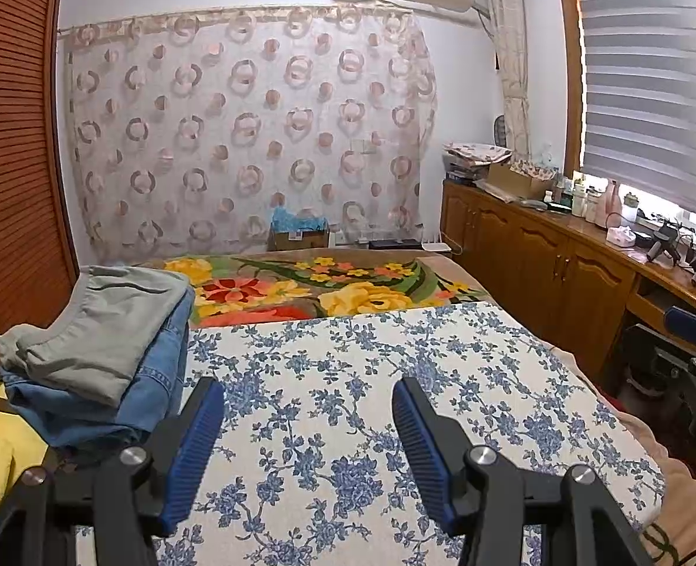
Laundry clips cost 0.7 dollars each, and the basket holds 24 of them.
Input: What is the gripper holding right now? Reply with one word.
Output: Nothing
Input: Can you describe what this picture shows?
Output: Two black and blue robot grippers reach over a surface covered in white fabric with blue flowers, with folded clothes on the left, a patterned curtain behind and a cluttered wooden cabinet on the right.
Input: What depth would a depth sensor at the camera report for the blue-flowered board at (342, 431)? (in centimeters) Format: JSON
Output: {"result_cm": 36}
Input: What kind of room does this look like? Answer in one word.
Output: Bedroom
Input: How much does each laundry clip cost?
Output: Each laundry clip costs 0.7 dollars.
